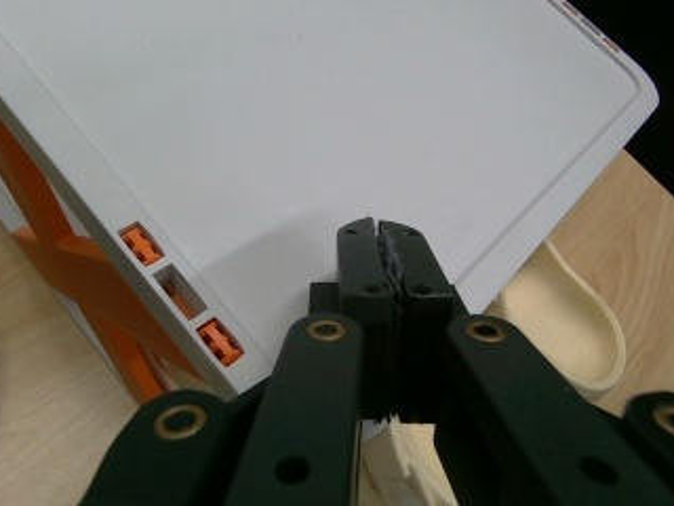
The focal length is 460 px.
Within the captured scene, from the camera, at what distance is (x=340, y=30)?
0.519 ft

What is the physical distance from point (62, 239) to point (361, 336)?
0.406ft

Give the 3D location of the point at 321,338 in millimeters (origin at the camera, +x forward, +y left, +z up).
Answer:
(70, 2, -13)

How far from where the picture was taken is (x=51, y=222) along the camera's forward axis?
147 mm

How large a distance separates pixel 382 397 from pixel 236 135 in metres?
0.078

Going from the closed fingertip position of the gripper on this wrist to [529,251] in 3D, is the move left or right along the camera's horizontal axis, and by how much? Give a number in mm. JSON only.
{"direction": "right", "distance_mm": 49}

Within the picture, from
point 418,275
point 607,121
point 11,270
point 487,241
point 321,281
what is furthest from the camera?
point 11,270

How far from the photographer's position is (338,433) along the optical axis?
52mm

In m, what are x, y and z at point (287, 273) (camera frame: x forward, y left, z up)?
(0.107, 0.012, -0.005)

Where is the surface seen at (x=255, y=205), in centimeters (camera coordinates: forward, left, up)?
(11.4, 2.0, 1.2)

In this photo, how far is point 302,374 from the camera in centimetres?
6.2

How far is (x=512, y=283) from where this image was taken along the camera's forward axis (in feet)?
1.179

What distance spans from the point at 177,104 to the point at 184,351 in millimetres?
65

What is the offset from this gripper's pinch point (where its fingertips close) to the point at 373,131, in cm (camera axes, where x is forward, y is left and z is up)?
(2.9, -0.3, 3.9)

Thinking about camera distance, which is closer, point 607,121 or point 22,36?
point 22,36

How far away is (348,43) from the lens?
0.157 metres

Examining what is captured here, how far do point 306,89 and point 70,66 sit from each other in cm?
6.3

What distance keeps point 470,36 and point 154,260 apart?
0.512 ft

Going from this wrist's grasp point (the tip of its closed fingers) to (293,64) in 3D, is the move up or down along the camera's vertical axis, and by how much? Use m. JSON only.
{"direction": "up", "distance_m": 0.061}

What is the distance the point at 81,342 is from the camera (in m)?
0.238

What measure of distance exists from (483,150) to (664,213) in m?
0.447

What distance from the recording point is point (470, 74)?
172 millimetres

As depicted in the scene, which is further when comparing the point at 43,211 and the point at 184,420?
the point at 43,211

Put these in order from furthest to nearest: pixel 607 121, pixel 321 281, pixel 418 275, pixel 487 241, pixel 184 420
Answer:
pixel 607 121 > pixel 487 241 > pixel 321 281 > pixel 418 275 > pixel 184 420

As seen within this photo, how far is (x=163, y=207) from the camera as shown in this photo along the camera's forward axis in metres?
0.104

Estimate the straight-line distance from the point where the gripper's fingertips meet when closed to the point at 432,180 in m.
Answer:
0.042

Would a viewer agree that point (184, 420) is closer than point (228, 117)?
Yes
